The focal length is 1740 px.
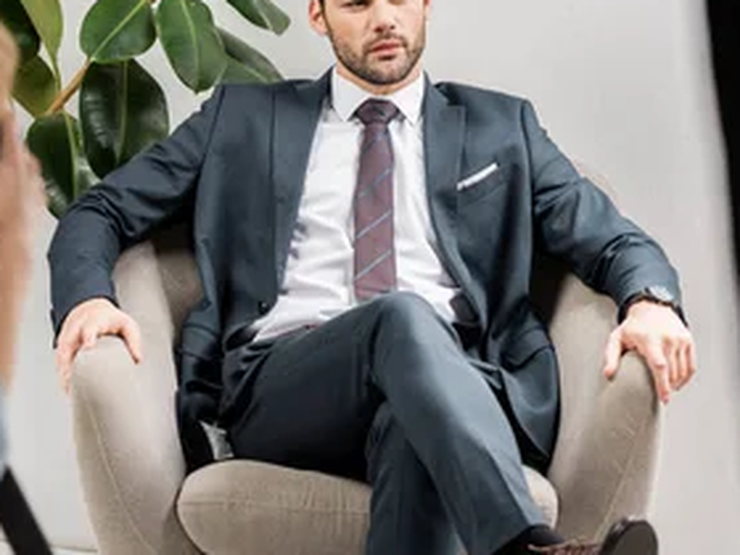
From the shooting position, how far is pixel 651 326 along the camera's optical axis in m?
2.32

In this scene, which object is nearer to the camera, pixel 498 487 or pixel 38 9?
pixel 498 487

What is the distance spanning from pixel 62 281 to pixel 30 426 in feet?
4.00

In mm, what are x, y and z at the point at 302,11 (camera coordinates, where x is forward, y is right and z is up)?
(3199, -123, 489)

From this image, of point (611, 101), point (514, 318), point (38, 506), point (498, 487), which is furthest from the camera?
point (38, 506)

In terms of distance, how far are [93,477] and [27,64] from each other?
1.00 m

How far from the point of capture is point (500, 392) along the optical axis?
244 centimetres

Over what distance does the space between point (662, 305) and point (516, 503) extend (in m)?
0.44

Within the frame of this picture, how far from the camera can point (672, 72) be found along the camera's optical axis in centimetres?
302

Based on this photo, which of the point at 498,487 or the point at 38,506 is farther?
the point at 38,506

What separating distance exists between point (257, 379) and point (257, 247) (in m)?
0.24

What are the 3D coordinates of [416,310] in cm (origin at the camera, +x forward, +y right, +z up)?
(228, 6, -4)

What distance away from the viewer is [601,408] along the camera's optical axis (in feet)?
7.53

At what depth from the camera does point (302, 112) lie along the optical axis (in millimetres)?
2684

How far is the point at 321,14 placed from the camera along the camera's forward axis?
2693 millimetres

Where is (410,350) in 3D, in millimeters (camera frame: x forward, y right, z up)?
(2213, 51, -91)

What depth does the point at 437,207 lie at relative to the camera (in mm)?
2601

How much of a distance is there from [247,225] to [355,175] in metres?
0.18

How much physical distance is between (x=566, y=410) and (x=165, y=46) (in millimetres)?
872

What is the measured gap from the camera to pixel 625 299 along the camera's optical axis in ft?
7.87

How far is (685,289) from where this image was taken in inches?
120

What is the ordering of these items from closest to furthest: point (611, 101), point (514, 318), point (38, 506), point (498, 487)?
point (498, 487) → point (514, 318) → point (611, 101) → point (38, 506)

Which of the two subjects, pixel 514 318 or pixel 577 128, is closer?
pixel 514 318
